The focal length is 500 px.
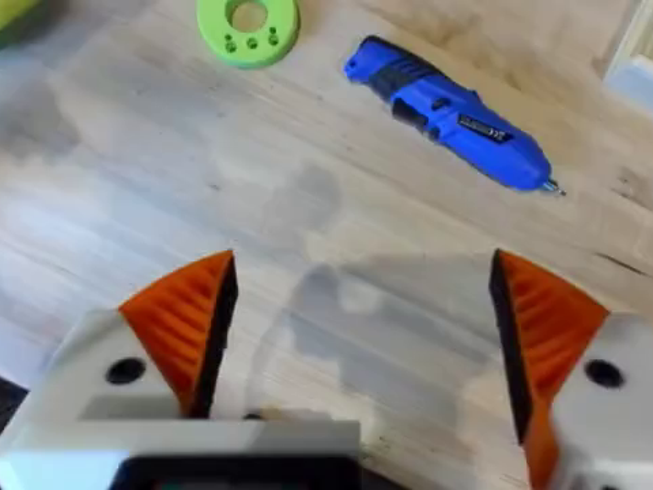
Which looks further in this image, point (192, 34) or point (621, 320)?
point (192, 34)

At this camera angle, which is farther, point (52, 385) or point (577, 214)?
point (577, 214)

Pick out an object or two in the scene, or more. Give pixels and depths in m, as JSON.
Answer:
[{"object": "screwdriver", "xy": [449, 112], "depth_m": 0.421}]

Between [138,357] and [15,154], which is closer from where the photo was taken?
[138,357]

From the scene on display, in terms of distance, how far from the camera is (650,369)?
0.116 meters

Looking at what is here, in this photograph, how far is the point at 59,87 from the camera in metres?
0.467

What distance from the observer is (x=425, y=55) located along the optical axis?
463mm

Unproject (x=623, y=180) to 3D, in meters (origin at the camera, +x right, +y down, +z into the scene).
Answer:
(0.284, -0.062, 0.460)

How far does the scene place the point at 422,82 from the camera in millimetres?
424

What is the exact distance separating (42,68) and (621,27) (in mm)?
544

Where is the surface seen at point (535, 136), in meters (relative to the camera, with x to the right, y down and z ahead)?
(0.198, -0.103, 0.461)

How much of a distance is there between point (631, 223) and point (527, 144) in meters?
0.142

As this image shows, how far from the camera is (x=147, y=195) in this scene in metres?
0.465

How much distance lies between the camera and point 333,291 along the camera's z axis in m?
0.463

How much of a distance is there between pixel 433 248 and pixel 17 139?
0.394m

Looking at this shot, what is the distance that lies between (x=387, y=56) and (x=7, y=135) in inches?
13.78

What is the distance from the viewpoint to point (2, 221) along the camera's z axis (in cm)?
46.7

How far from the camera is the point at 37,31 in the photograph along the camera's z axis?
0.467 meters
